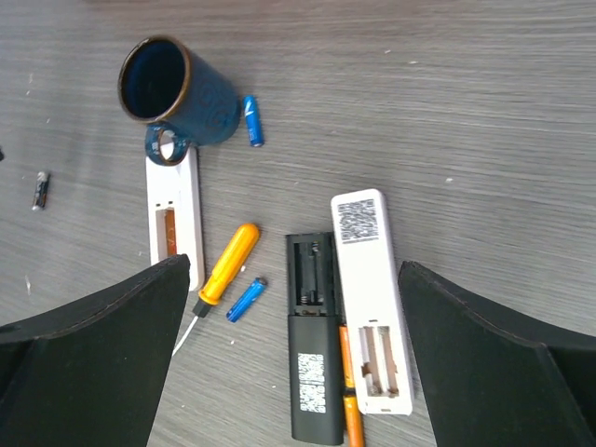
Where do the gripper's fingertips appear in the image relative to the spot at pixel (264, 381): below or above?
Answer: above
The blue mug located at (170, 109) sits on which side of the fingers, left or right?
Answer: left
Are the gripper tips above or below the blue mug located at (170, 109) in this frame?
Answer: below
